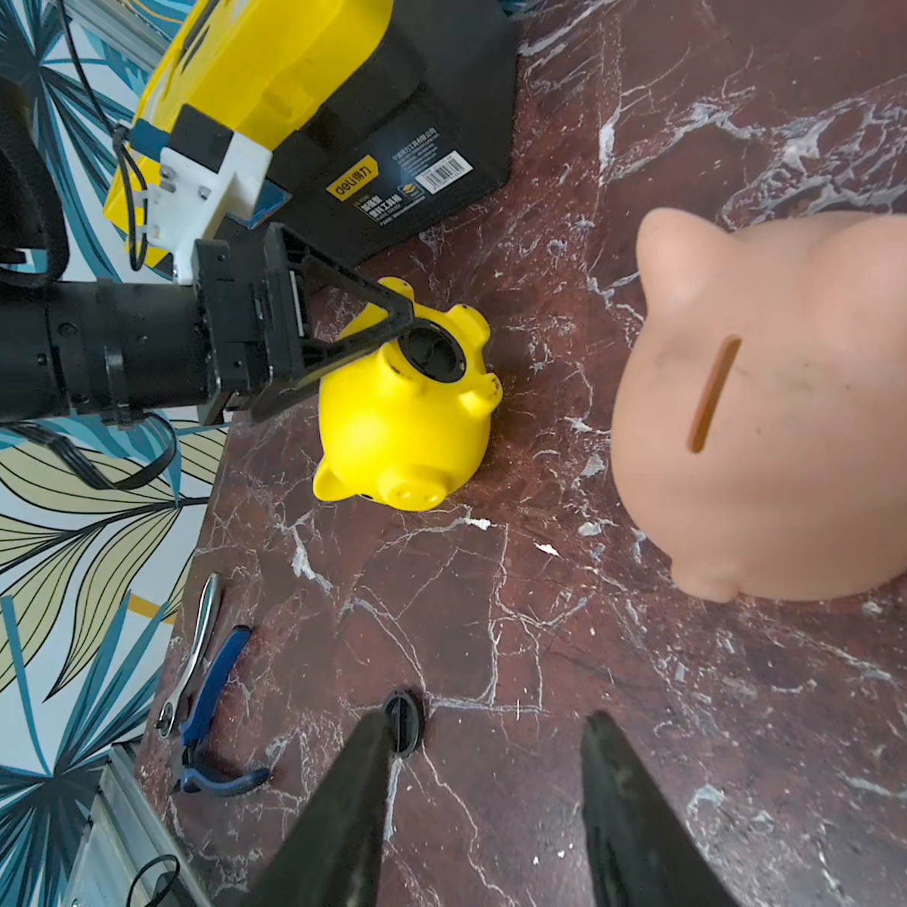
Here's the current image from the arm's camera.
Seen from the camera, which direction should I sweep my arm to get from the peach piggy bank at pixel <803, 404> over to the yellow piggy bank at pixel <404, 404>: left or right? left
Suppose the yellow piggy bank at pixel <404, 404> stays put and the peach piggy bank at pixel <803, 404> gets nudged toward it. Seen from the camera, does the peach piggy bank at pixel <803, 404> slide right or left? left
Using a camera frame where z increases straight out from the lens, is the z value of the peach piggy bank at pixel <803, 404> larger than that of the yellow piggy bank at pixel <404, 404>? no
